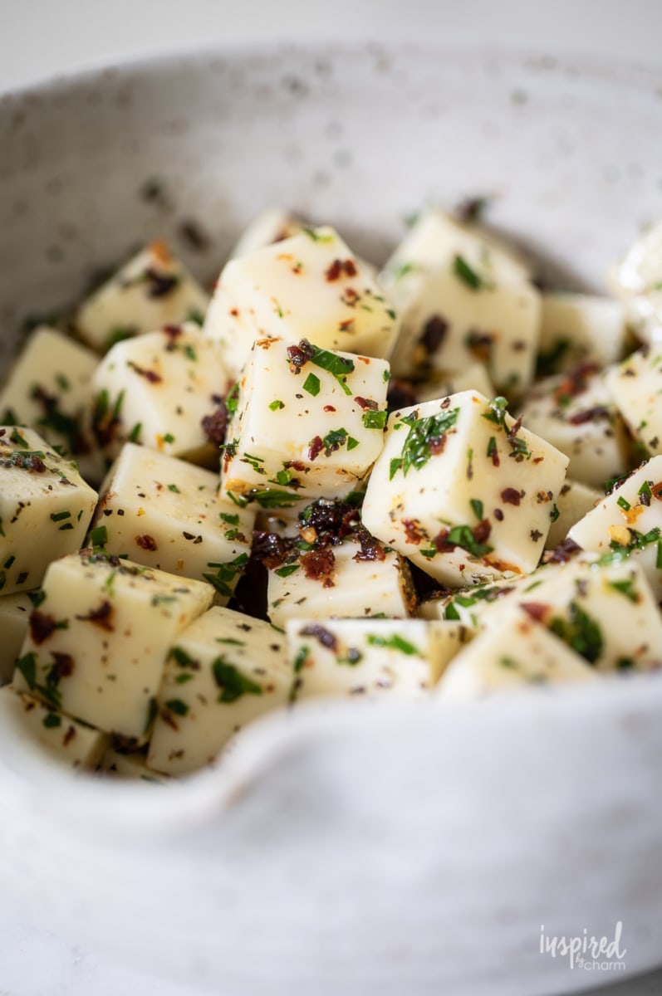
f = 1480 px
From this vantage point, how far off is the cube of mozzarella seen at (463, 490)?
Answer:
About 16.6 centimetres
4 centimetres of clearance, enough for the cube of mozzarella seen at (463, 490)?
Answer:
Yes
